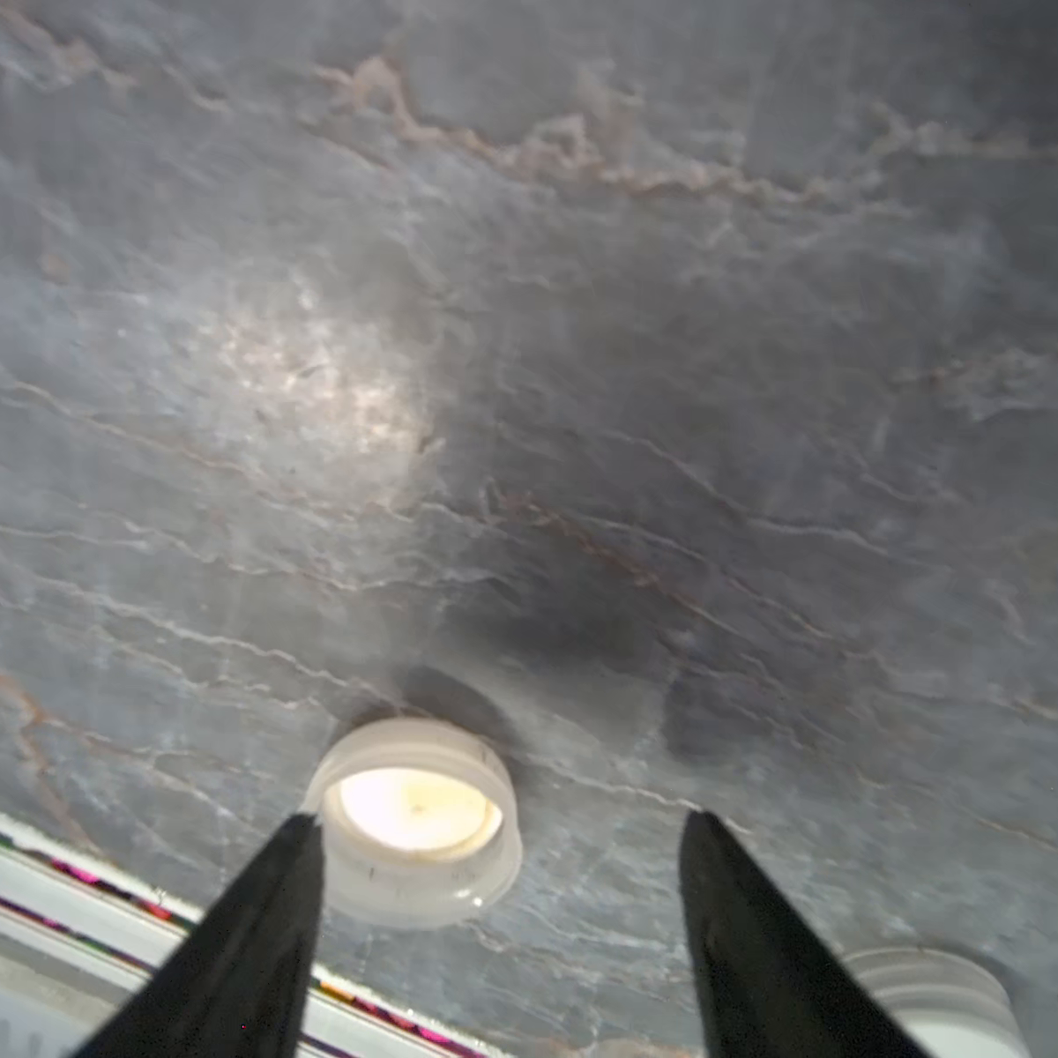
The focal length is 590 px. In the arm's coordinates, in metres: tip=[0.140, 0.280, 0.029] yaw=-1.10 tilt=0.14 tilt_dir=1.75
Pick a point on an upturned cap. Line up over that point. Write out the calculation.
Upturned cap: at (415, 826)
Spot straight below the gripper: (513, 765)
Offset right in the image ≈ -0.021 m
Offset up in the image ≈ -0.019 m
Image right, in the arm's axes = (cos(yaw), sin(yaw)) = (cos(-1.10), sin(-1.10)) = (0.454, -0.891)
Image up, in the arm's axes = (-sin(yaw), cos(yaw)) = (0.891, 0.454)
Move = offset right × image right + offset up × image up = -0.021 × (0.454, -0.891) + (-0.019) × (0.891, 0.454) = (-0.026, 0.010) m
New position = tip + move = (0.140, 0.280) + (-0.026, 0.010) = (0.114, 0.290) m
Length of the move = √((-0.026)² + 0.010²) = 0.028 m
Lined up before the move (within 0.02 m)? 0.028 ≥ 0.02, so no
